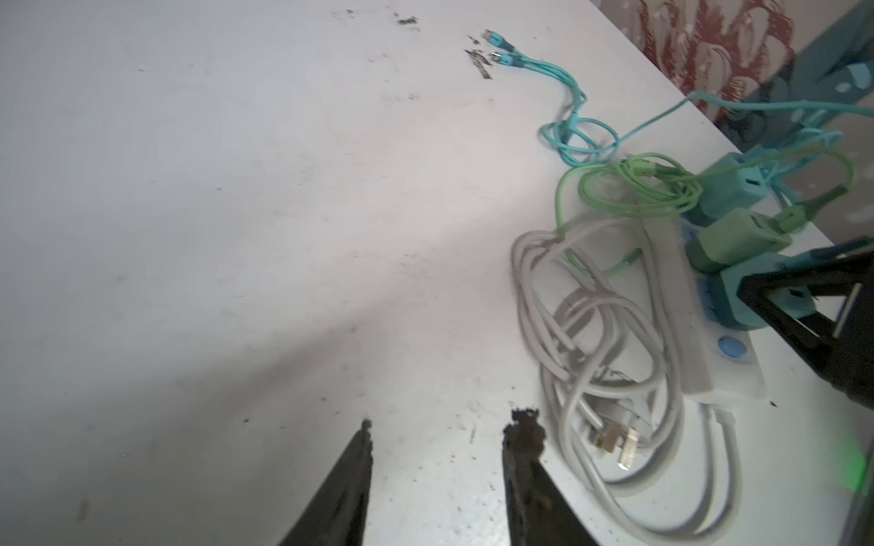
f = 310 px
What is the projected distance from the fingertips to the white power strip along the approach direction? approximately 9.7 cm
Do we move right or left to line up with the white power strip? right
